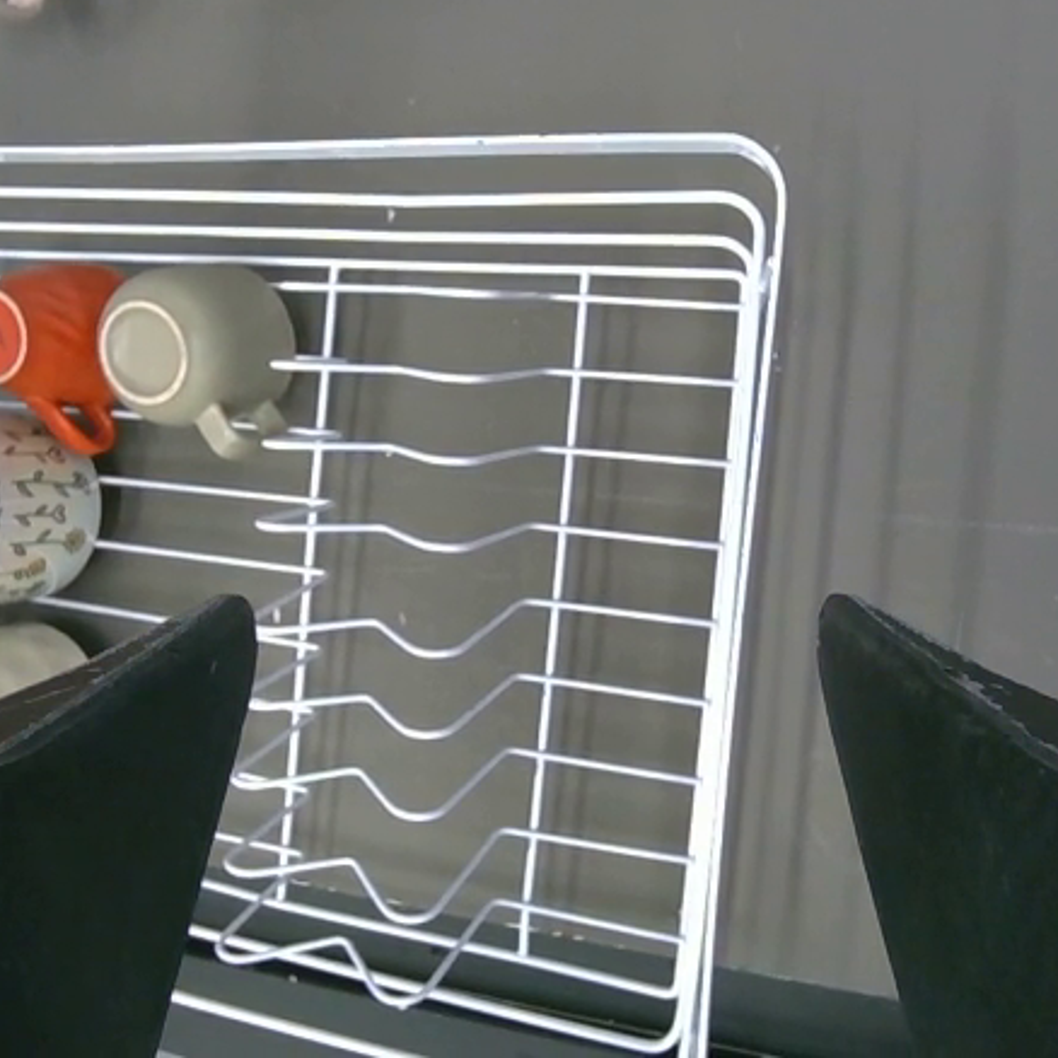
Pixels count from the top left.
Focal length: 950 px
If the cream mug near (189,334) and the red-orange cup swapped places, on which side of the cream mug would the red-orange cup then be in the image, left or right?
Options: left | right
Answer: right
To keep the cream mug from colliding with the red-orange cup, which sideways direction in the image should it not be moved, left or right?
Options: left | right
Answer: left
